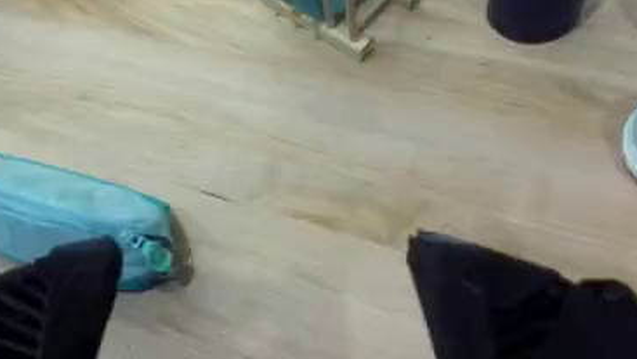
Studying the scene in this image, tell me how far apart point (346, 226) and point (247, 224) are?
0.08 m

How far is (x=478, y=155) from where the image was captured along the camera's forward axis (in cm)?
50.8

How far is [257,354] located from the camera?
1.509 feet

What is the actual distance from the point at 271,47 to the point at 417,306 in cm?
26.8

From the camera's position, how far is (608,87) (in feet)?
1.71

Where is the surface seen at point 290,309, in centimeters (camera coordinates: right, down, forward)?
(-2.1, 9.8, 47.2)

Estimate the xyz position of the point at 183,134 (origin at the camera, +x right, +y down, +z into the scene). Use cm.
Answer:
(-12.0, -4.0, 55.3)

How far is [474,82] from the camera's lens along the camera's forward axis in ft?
1.76

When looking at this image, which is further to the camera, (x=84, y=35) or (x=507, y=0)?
(x=84, y=35)

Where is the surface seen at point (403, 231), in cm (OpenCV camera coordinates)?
(6.4, 4.0, 48.8)

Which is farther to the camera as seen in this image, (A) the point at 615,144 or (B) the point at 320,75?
(B) the point at 320,75

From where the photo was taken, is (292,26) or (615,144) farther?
(292,26)

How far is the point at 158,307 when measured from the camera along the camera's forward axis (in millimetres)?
485

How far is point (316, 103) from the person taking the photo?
548 mm

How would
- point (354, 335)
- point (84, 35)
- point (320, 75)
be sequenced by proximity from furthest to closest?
point (84, 35) → point (320, 75) → point (354, 335)

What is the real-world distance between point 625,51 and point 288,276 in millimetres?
322

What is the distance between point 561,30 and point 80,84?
42.6 cm

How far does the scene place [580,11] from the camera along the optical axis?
1.819 feet

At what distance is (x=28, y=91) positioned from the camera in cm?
59.8

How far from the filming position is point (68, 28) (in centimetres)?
62.6

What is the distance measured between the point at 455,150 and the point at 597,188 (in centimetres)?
10.5

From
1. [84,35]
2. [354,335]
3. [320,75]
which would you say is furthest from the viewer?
[84,35]

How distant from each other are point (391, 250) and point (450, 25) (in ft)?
0.70
